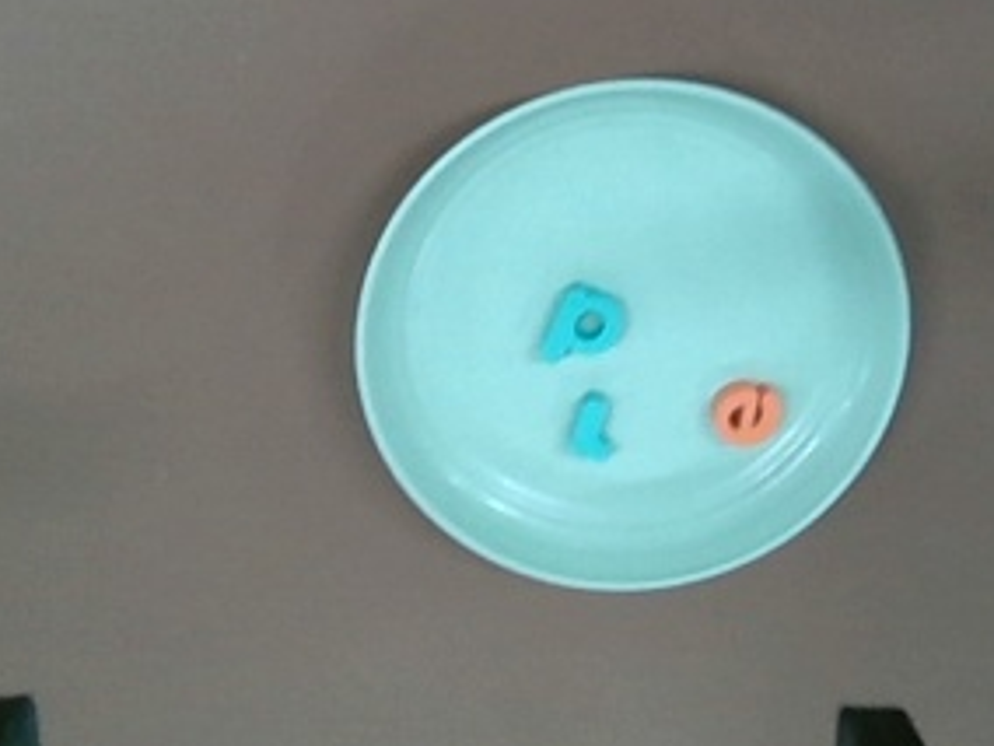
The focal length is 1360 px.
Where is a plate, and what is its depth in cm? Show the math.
Position in the image: (638, 327)
Edge pixels: (358, 336), (908, 336)
Size in pixels = 908 - 358 = 550 px
Actual size ≈ 19.6 cm
Distance = focal length × actual size / size in pixels = 1360 × 19.6 / 550 = 48.5 cm
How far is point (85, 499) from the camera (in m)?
0.524
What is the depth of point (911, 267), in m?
0.503
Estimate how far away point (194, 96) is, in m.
0.473
